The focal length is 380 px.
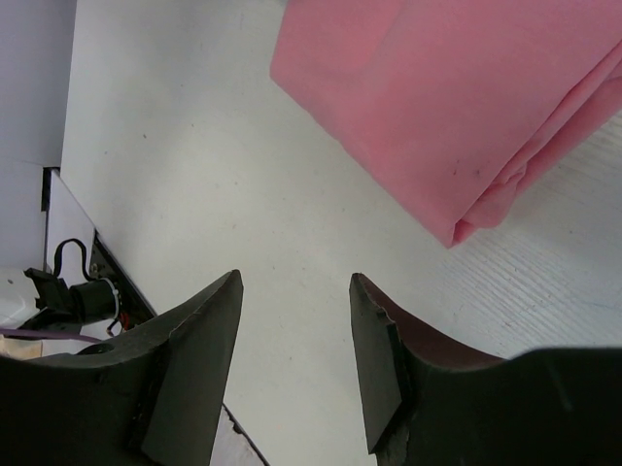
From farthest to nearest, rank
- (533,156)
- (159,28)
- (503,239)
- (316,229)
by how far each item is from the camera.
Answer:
(159,28), (316,229), (503,239), (533,156)

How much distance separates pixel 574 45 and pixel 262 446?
0.44m

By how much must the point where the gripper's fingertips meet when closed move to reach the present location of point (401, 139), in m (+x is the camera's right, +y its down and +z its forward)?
(0.064, -0.080, 0.092)

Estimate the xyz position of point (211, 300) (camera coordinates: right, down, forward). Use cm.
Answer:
(-2.9, 1.8, 11.1)

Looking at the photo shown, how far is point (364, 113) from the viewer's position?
25.6cm

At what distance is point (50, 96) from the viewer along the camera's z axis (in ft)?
2.13

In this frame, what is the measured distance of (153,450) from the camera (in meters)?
0.07

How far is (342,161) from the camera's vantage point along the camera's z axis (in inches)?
11.92

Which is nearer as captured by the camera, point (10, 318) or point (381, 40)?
point (381, 40)

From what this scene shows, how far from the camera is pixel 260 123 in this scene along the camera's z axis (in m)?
0.35

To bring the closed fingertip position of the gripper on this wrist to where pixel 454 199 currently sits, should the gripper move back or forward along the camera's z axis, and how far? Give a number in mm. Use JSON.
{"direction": "forward", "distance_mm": 72}

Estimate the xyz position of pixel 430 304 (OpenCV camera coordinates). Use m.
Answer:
(0.085, 0.047, 0.271)

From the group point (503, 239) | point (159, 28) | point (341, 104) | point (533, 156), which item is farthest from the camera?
point (159, 28)

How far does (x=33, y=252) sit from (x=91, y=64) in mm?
453

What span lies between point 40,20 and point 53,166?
25.5 centimetres

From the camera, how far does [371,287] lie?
5.06 inches

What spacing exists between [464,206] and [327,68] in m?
0.14

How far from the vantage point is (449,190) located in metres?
0.22

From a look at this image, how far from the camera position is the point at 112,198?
0.57 m

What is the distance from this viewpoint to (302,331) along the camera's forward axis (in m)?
0.35

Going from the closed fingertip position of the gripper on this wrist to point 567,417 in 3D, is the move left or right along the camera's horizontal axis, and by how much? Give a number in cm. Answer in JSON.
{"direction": "right", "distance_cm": 2.8}

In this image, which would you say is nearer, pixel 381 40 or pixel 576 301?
pixel 576 301

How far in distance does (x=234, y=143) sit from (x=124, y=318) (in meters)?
0.36

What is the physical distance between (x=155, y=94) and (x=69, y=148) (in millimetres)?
297

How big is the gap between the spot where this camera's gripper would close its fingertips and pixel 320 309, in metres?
0.19

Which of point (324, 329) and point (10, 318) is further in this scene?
point (10, 318)

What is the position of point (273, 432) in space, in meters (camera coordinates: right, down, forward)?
(-0.040, 0.205, 0.400)
